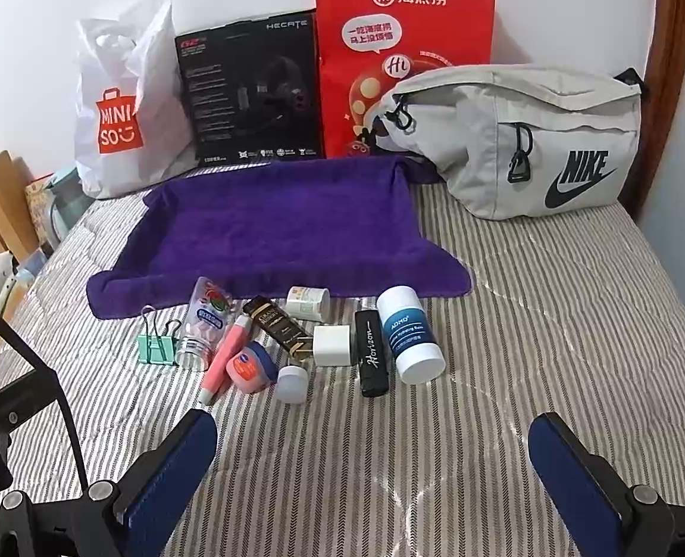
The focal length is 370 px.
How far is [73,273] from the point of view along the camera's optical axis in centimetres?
42.3

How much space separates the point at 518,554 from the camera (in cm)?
16.6

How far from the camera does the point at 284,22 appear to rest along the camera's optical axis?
40.1 cm

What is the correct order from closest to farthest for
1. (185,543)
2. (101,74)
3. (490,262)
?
(185,543)
(490,262)
(101,74)

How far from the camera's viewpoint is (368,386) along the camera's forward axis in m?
0.265

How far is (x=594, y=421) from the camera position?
0.738ft

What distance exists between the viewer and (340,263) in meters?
0.322

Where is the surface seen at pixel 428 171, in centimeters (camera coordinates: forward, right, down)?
(46.4, 11.2, -14.3)

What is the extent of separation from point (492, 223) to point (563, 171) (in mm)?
111

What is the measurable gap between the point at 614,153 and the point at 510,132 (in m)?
0.180

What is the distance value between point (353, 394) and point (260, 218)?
0.257m

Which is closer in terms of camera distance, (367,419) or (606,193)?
(367,419)

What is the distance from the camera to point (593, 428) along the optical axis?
22.1 centimetres

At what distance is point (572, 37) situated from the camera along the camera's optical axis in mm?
411

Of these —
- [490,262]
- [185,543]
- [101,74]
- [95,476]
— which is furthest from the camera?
[101,74]

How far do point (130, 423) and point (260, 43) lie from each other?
0.479 metres

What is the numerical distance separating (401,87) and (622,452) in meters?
0.430

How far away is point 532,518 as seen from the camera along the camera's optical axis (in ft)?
0.600

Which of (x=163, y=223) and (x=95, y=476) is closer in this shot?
(x=95, y=476)

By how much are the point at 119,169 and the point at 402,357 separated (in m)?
0.530

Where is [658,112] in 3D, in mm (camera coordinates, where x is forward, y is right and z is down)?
(412, 540, -312)

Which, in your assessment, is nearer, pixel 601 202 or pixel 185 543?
pixel 185 543

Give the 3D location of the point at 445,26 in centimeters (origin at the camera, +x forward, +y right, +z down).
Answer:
(37.4, 12.1, -32.5)
